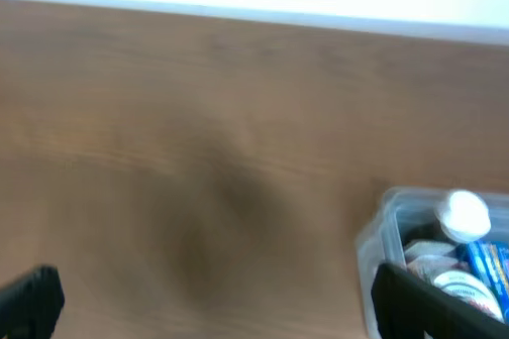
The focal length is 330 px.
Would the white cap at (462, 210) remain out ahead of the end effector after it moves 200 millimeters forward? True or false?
False.
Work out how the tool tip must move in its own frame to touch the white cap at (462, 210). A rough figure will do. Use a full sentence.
Move the gripper 21 centimeters right, 8 centimeters down and 16 centimeters forward.
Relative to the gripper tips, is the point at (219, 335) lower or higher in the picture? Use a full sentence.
The point at (219, 335) is lower in the picture.
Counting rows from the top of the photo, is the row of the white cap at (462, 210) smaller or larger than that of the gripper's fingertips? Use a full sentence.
The row number is smaller for the white cap at (462, 210).
